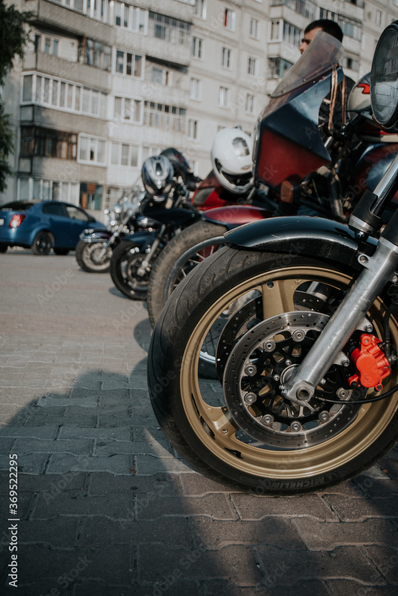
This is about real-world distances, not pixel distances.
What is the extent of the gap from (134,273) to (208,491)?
17.8 feet

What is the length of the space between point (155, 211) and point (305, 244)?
13.9 feet

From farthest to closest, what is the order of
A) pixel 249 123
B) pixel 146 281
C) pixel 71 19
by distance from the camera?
pixel 249 123 → pixel 71 19 → pixel 146 281

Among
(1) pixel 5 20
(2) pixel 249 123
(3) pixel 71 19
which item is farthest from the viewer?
(2) pixel 249 123

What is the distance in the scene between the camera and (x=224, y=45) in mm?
42625

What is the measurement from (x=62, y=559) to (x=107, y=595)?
0.74 feet

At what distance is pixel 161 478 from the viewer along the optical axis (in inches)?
94.3

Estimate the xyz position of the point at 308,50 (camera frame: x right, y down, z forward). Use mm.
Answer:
(704, -1590, 3500)

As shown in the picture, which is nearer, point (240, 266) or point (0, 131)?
point (240, 266)

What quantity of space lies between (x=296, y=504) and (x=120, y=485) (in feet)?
2.43

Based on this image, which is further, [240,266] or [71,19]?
[71,19]

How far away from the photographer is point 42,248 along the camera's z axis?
54.7 ft

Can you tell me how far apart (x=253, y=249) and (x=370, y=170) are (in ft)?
4.44

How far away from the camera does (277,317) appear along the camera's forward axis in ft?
7.10

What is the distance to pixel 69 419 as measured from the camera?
3.01 m

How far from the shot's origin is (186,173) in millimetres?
7461

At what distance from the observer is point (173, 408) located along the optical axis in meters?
2.14

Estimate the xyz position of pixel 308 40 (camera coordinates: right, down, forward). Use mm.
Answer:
(937, -2196, 4633)

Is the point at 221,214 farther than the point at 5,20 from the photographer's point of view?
No

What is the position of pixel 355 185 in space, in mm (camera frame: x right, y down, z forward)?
(925, -664, 3215)

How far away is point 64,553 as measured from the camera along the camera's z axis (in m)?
1.81

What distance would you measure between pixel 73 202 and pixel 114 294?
96.9ft

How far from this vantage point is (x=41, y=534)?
1.91 meters
